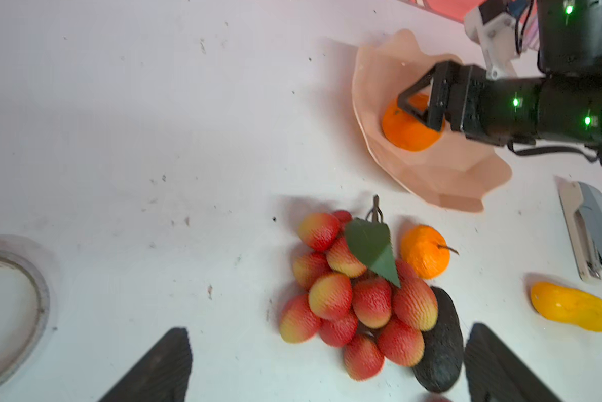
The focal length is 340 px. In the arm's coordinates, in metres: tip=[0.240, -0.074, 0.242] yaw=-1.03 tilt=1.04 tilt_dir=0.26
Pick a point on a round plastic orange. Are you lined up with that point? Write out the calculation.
Round plastic orange: at (407, 132)
Going straight down, the gripper lands at: (194, 359)
Offset right in the picture ≈ 0.213 m
Offset up in the picture ≈ 0.234 m
Picture right, in the arm's axes = (cos(yaw), sin(yaw)) = (cos(-1.03), sin(-1.03)) = (0.515, -0.857)
Picture up, in the arm's axes = (-sin(yaw), cos(yaw)) = (0.857, 0.515)
Move = offset right · picture right + offset up · picture up = 0.213 · (0.515, -0.857) + 0.234 · (0.857, 0.515) = (0.310, -0.062) m
Goal = tip + move = (0.240, -0.074) + (0.310, -0.062) = (0.550, -0.136) m
Length of the move = √(0.310² + (-0.062)²) = 0.316 m
Lined up (within 0.02 m)? 0.316 ≥ 0.02, so no
